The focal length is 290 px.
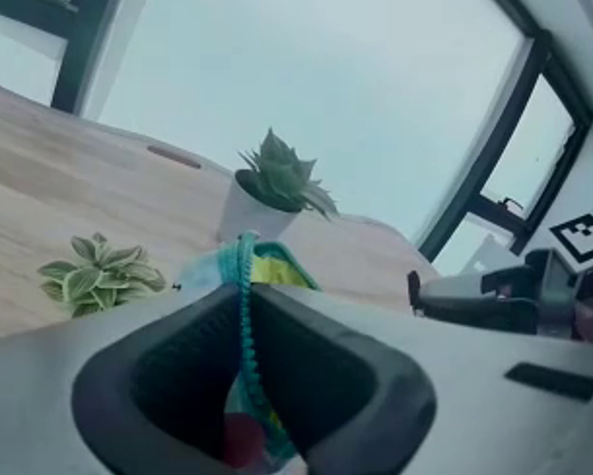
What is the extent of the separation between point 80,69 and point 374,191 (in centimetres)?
117.0

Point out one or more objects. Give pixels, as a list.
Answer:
- pouch (249, 275)

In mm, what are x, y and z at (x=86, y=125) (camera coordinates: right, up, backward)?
(-407, 198, -447)

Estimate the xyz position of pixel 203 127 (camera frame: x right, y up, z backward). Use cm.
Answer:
(-30.3, 35.2, -87.6)

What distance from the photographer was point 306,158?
105.6 cm

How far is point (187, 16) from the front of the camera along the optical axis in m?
0.648

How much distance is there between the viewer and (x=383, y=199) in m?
1.289

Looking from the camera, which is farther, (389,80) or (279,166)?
(389,80)

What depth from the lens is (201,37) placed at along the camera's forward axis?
699mm

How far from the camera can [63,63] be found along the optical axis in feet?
1.780

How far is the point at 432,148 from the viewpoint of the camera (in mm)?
1210

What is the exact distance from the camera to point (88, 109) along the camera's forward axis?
0.717 meters

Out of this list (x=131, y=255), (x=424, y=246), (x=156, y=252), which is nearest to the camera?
(x=131, y=255)

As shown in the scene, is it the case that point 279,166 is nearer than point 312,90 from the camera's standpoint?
Yes

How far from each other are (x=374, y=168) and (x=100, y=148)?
1.011m

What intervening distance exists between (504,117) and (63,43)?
70.26 inches

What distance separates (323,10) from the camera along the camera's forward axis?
0.752 metres

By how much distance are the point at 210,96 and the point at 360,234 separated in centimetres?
61.0
